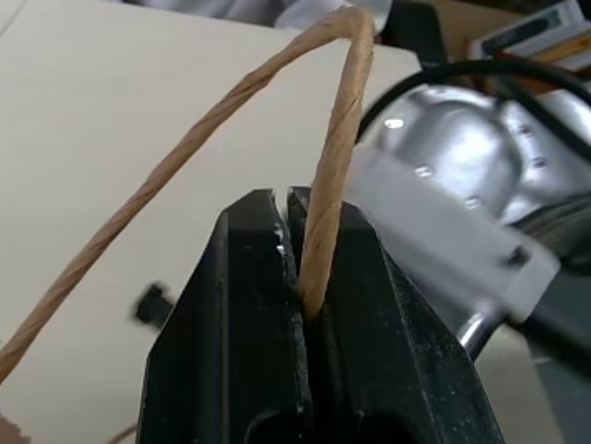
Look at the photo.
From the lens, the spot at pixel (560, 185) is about 23.9 cm away.
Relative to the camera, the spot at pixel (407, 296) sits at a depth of 7.2 cm.
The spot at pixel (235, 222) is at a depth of 7.8 cm.
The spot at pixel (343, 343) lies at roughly 6.3 cm from the camera.
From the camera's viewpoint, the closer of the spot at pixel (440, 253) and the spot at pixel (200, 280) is the spot at pixel (200, 280).
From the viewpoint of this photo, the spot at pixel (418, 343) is 6.8 cm away.
